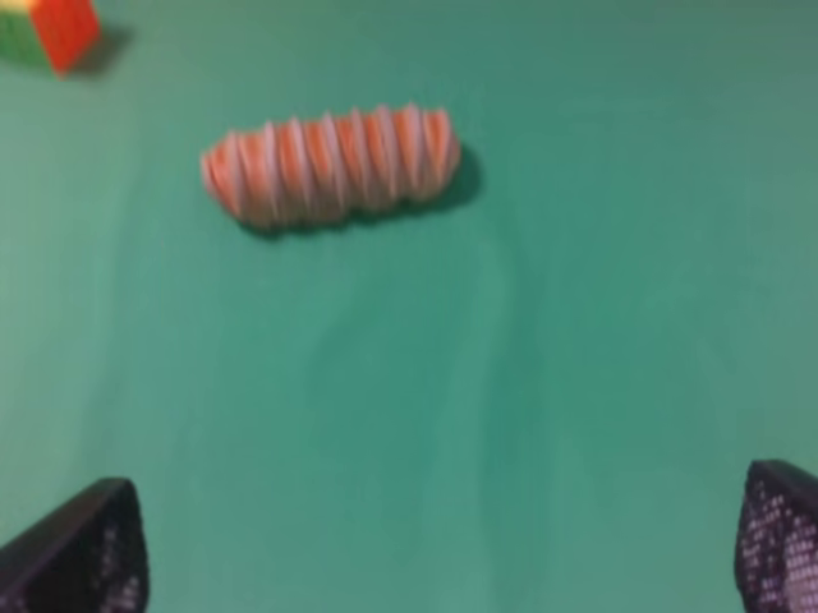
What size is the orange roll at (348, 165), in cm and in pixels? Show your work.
Real size ≈ 14.3 cm
Endpoints: (206, 186), (461, 149)
Size in pixels = √((461 - 206)² + (186 - 149)²) = 258 px
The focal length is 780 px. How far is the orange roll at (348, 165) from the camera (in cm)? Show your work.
Distance = focal length × real size / size in pixels = 780 × 14.3 / 258 = 43.2 cm
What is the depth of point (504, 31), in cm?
56.6
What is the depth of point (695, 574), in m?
0.348
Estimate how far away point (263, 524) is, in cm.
35.6
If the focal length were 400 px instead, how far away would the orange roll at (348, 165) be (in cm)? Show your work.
Distance = focal length × real size / size in pixels = 400 × 14.3 / 258 = 22.2 cm
